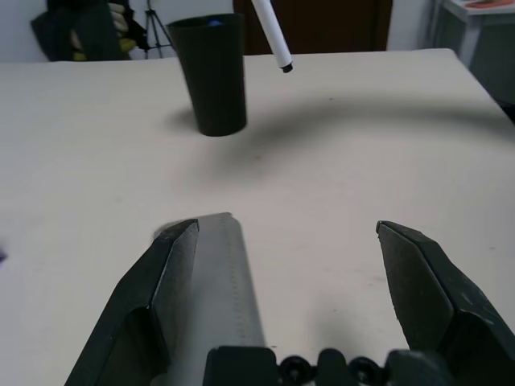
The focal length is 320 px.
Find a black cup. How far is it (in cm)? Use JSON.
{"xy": [213, 76], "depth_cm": 31.3}
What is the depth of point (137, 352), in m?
0.073
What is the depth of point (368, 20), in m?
1.674
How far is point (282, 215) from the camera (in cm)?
24.0
